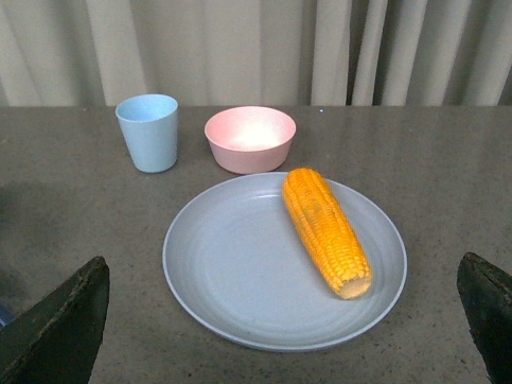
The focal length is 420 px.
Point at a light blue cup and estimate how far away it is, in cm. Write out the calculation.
Position in the image: (158, 155)
Edges: (146, 94), (146, 172)
Span in the image = 172 − 94 = 78 px
True span ≈ 10.3 cm
Depth = focal length × true span / span in the image = 420 × 10.3 / 78 = 55.5 cm
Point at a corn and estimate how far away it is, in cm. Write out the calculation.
Position in the image: (328, 236)
Edges: (305, 244), (348, 221)
Span in the image = √((348 − 305)² + (244 − 221)²) = 49 px
True span ≈ 4.5 cm
Depth = focal length × true span / span in the image = 420 × 4.5 / 49 = 38.6 cm
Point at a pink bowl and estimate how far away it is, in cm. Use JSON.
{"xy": [250, 137], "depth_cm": 60.7}
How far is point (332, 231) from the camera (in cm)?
38.2
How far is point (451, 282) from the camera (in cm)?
39.5
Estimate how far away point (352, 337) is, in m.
0.323
